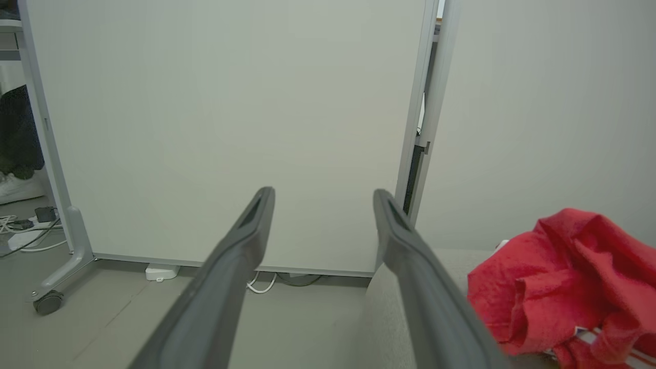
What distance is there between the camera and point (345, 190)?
700mm

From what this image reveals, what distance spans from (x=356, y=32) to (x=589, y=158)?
69.7cm

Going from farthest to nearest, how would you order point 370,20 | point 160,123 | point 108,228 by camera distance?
1. point 108,228
2. point 160,123
3. point 370,20

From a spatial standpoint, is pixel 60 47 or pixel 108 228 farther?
pixel 108 228

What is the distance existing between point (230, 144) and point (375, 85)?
39.9cm

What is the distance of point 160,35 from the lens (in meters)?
0.57

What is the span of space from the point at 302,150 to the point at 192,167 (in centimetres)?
30.5

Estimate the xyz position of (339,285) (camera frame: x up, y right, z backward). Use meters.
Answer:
(-0.345, 0.045, -0.840)

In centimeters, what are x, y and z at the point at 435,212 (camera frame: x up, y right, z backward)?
(-8.4, 31.6, -71.7)

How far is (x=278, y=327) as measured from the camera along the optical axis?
679 millimetres

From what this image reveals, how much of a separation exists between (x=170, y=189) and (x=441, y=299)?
0.80 m

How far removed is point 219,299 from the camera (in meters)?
0.06

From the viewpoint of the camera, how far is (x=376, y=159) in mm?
669

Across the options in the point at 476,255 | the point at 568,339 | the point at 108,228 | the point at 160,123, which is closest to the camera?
the point at 568,339

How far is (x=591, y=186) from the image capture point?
0.66m

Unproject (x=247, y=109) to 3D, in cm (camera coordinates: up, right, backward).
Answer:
(18.4, -19.5, -63.0)

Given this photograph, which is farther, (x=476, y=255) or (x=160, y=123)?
(x=160, y=123)

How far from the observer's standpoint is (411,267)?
7.1 centimetres

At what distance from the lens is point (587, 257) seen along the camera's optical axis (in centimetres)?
21.9

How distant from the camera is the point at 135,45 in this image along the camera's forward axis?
58.2cm

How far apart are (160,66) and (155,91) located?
2.50 inches

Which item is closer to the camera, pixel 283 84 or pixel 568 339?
pixel 568 339

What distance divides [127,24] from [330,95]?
1.658 ft
